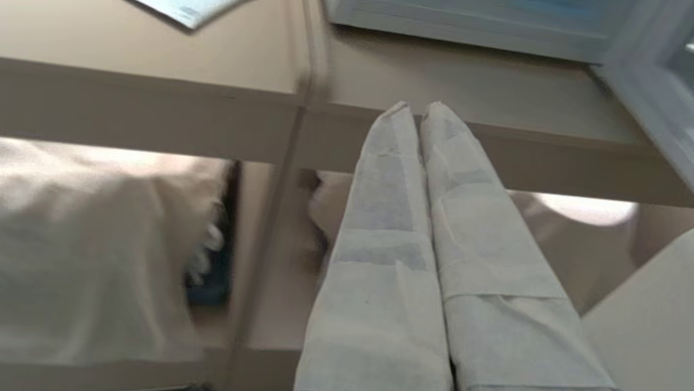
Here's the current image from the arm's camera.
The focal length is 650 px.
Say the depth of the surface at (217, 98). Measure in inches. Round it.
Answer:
I'd say 24 in.
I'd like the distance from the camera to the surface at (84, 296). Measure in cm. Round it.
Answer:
Somewhere near 92 cm.
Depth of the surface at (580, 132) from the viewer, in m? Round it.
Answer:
I'd say 0.72 m.
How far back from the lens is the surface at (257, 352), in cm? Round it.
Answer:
Depth: 101 cm.
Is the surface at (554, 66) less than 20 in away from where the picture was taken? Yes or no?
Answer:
No
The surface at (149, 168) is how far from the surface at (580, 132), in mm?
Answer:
I get 558 mm.
